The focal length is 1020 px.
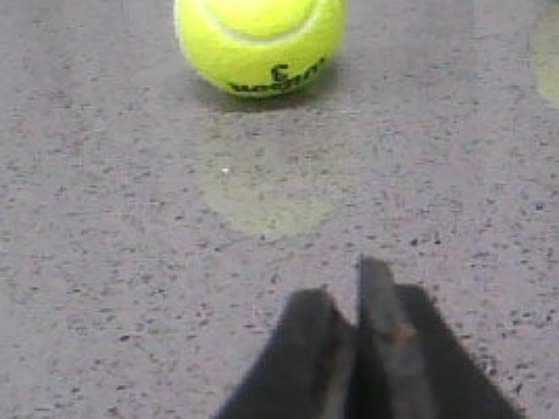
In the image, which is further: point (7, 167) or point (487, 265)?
point (7, 167)

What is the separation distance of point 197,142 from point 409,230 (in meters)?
0.106

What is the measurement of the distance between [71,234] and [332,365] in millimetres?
240

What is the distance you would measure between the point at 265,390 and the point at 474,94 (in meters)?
0.320

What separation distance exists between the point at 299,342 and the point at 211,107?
1.033ft

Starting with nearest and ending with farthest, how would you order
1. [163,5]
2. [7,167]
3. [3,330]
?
[3,330]
[7,167]
[163,5]

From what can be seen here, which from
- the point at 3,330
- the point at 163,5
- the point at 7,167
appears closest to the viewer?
the point at 3,330

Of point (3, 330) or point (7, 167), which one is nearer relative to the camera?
point (3, 330)

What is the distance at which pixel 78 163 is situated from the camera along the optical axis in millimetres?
379

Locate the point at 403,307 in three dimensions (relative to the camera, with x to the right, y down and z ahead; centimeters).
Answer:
(1.3, 1.1, 11.1)

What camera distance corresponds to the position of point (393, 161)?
0.355 m

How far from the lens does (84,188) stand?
0.360 m

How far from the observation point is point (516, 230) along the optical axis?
306 millimetres

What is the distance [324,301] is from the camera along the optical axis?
11.7 centimetres

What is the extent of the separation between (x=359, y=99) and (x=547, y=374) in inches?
7.20

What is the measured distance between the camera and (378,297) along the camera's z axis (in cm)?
11.5

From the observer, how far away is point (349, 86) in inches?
16.56

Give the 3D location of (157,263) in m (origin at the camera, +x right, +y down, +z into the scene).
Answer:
(-0.036, 0.016, 0.312)

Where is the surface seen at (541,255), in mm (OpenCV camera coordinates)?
(75, 13, 292)

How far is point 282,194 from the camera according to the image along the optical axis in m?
0.342

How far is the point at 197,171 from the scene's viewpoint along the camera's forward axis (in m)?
0.362

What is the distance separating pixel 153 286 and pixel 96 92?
0.534ft
